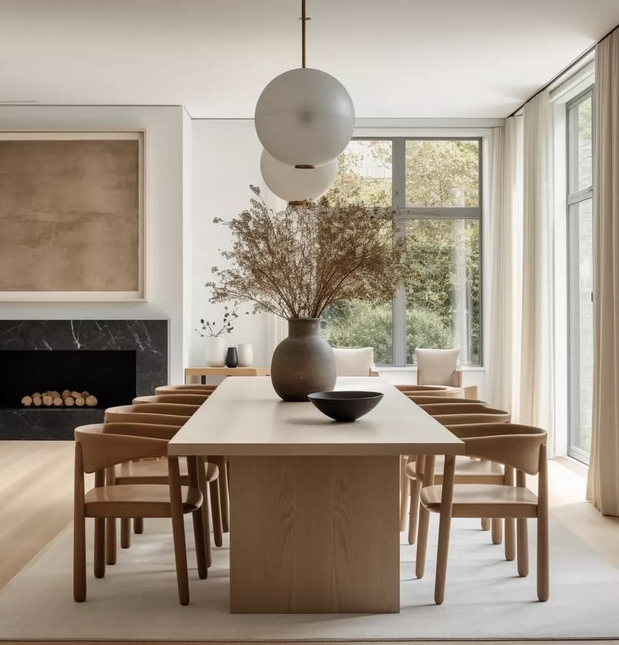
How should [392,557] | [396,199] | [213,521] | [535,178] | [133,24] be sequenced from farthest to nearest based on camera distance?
[396,199], [535,178], [133,24], [213,521], [392,557]

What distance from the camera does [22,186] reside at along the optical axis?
675 cm

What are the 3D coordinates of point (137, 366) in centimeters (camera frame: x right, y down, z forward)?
(-156, 40, 675)

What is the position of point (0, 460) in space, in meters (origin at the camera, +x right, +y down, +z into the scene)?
(-2.43, 1.08, 5.88)

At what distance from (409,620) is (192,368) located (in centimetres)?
437

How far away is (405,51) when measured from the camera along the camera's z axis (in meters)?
5.34

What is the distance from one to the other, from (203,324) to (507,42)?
149 inches

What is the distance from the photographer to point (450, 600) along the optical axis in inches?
116

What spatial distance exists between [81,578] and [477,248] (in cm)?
557

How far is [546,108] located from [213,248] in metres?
3.29

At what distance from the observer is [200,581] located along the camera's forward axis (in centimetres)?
315

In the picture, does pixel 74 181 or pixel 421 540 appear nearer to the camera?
pixel 421 540

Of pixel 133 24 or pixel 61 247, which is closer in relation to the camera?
pixel 133 24

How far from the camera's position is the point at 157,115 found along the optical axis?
6.78m

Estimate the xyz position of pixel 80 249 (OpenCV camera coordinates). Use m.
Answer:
(-2.07, -0.66, 6.74)

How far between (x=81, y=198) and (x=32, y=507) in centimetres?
324

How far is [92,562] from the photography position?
3418mm

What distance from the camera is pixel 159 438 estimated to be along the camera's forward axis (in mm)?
2986

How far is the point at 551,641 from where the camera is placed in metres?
2.56

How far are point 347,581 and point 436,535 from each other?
118 cm

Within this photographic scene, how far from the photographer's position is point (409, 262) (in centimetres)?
741

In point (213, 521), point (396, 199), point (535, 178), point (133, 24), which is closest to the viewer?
point (213, 521)
